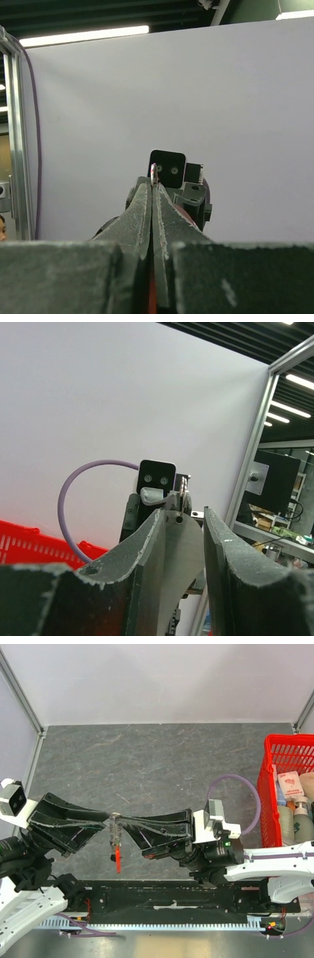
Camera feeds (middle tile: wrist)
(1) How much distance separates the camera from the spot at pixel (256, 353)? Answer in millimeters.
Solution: 2833 mm
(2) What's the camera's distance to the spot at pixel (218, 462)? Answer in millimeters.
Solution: 891 mm
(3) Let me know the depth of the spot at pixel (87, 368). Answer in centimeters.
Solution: 84.2 cm
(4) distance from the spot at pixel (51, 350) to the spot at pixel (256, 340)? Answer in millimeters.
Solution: 2491 mm
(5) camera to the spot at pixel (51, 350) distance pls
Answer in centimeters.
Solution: 83.2 cm
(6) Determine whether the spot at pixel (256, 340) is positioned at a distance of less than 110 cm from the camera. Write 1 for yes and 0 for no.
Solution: 0
